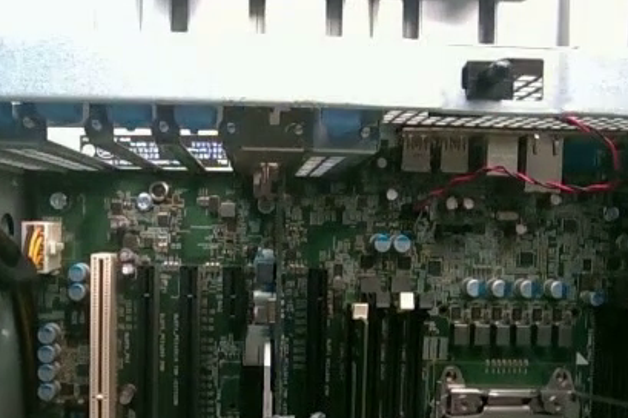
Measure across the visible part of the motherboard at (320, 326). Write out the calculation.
Real span ≈ 27.3 cm
Edge pixels: (40, 322), (592, 331)
Span in the image = √((592 - 40)² + (331 - 322)²) = 552 px
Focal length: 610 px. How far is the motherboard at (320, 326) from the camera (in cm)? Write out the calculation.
Depth = focal length · real span / span in the image = 610 · 27.3 / 552 = 30.2 cm
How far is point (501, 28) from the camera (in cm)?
31.2
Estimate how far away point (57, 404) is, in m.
0.292
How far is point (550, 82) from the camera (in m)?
0.144
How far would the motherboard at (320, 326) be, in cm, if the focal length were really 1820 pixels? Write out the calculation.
Depth = focal length · real span / span in the image = 1820 · 27.3 / 552 = 90.0 cm
